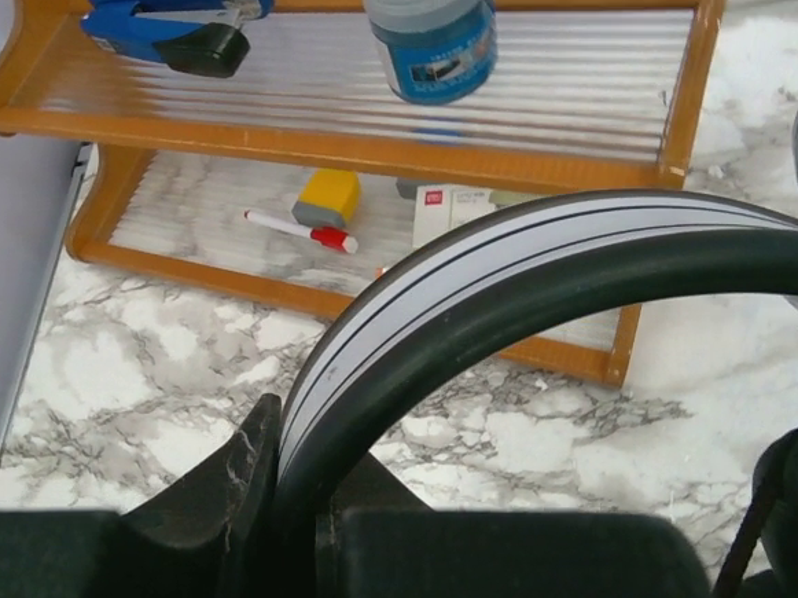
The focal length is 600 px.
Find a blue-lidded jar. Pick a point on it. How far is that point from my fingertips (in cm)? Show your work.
Where the fingertips would meet: pixel (301, 408), depth ≈ 14.9 cm
Blue-lidded jar: pixel (433, 29), depth ≈ 29.1 cm
Ahead = object depth - fingertip depth = 29.1 - 14.9 = 14.2 cm
Right of the fingertips ≈ 5.8 cm
Down from the fingertips ≈ -16.8 cm
Total distance = √(ahead² + right² + down²) = √(14.2² + 5.8² + (-16.8)²) = 22.7 cm
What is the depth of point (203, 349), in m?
0.509
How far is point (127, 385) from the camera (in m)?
0.520
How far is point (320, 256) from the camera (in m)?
0.503
